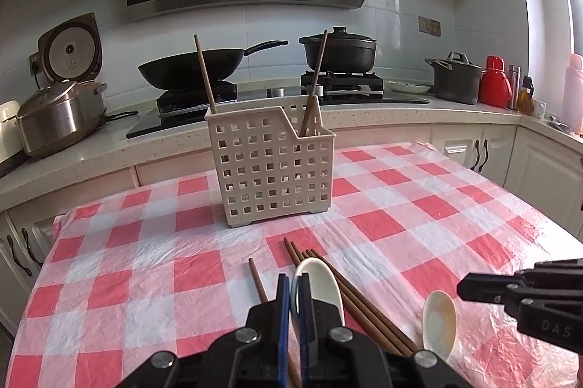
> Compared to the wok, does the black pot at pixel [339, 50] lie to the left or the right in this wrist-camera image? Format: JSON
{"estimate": "right"}
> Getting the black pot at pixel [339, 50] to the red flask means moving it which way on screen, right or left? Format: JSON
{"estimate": "right"}
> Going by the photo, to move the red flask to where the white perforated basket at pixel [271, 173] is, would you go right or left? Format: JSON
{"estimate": "left"}
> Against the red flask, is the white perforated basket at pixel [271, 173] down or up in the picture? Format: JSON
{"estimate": "down"}
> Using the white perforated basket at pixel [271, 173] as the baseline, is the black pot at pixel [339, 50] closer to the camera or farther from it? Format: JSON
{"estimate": "farther"}
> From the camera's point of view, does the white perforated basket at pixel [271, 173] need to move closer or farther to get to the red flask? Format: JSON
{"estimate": "farther"}
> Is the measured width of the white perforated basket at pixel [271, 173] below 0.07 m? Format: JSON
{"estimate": false}
